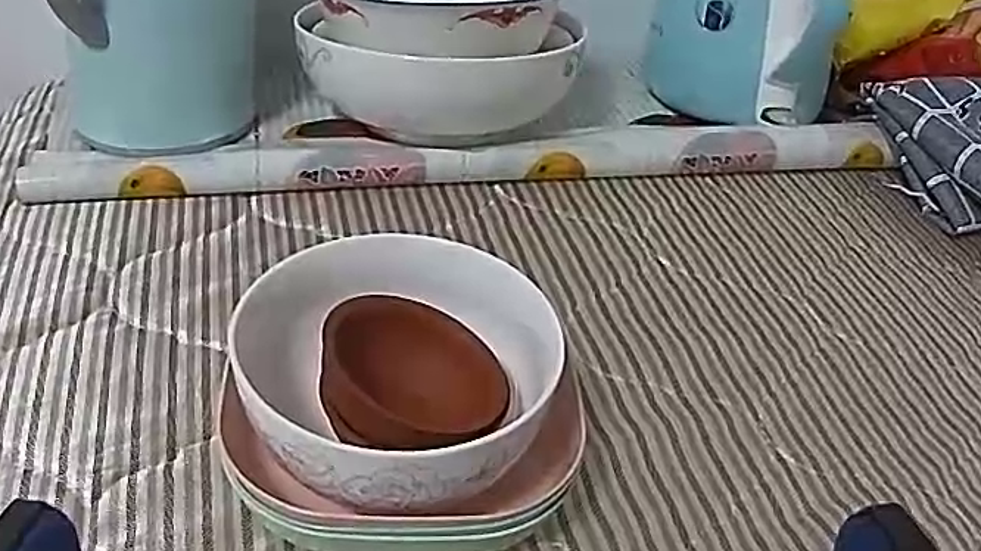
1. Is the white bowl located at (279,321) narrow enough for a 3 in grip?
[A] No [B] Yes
A
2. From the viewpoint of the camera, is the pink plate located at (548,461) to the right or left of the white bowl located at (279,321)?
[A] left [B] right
B
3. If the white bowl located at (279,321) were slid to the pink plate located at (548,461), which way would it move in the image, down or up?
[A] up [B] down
B
